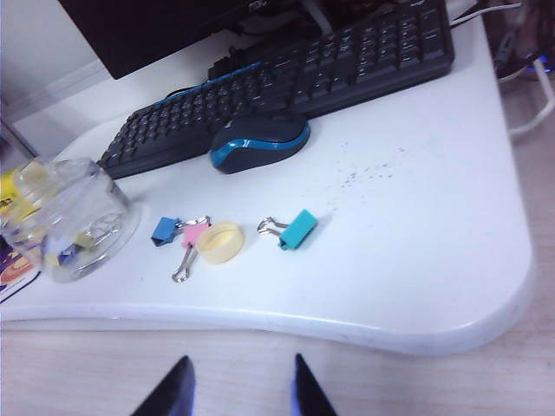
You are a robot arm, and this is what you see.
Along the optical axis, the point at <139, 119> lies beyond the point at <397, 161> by 0.284 metres.
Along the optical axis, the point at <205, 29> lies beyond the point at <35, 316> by 0.148 metres.
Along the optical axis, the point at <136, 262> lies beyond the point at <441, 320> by 0.155 metres.
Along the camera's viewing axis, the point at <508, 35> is 0.352 metres out.
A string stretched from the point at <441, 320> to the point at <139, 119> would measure 0.499 metres.
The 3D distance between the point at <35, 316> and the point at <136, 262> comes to 0.117 metres.
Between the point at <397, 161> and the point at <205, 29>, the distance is 0.352 metres.
